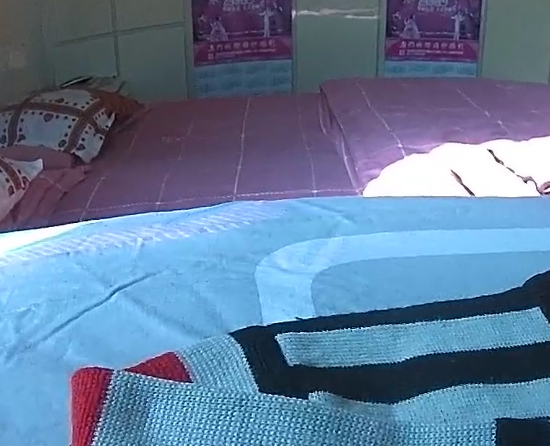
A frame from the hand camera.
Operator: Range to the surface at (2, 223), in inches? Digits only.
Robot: 40.1
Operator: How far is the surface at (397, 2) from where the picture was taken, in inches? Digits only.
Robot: 91.8
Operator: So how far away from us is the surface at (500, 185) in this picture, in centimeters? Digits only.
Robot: 101.7
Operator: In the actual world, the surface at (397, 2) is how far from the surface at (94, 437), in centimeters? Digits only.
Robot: 242.1
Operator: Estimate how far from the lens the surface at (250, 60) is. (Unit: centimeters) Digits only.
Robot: 240.7
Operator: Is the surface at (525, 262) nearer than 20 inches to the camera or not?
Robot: Yes
